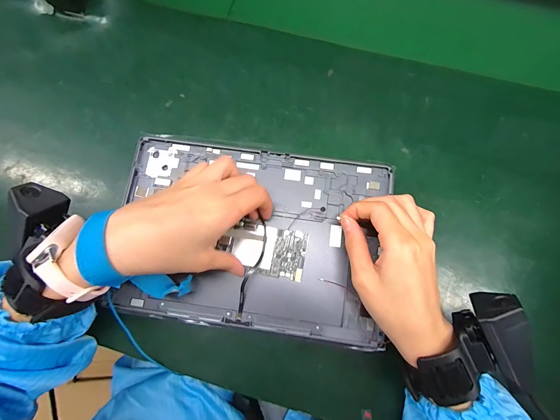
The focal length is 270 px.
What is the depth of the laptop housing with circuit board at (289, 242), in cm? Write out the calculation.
Edge pixels: (113, 301), (384, 336)
Real size ≈ 26.2 cm
Size in the image = sqrt((384 - 113)^2 + (336 - 301)^2) = 273 px
Depth = focal length * real size / size in the image = 270 * 26.2 / 273 = 25.9 cm
